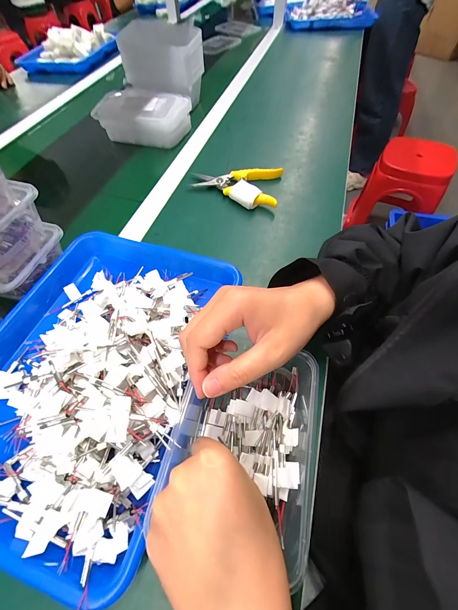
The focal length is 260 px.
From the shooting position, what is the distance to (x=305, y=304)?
207 mm

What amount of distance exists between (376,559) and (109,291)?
347 mm

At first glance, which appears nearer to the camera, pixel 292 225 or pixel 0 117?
pixel 292 225

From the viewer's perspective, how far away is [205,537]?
5.63 inches

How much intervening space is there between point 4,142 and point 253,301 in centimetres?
114.8

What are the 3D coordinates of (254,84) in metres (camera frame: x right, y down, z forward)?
(0.061, -0.534, 0.638)

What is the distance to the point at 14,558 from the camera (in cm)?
19.9

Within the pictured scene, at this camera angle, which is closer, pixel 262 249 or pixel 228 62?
pixel 262 249

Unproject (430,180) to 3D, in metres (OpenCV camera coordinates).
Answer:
(0.760, -0.470, 0.993)

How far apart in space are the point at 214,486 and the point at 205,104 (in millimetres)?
1192

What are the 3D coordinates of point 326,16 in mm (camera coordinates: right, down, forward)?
(364, -1080, 987)

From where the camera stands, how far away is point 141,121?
1.688 feet

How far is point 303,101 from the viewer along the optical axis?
0.668 meters

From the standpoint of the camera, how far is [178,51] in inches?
21.88

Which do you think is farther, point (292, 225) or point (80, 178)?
point (80, 178)

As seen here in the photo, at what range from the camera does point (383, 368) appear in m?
0.220

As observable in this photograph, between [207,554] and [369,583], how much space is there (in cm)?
13.2

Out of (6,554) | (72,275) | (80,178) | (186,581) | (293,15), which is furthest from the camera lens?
(80,178)

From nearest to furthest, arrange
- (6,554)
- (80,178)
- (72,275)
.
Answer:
(6,554) → (72,275) → (80,178)

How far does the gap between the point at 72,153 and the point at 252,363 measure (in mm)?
1533

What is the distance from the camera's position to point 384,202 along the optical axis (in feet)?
4.385

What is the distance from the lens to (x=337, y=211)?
448 mm

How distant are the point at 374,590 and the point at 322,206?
460mm
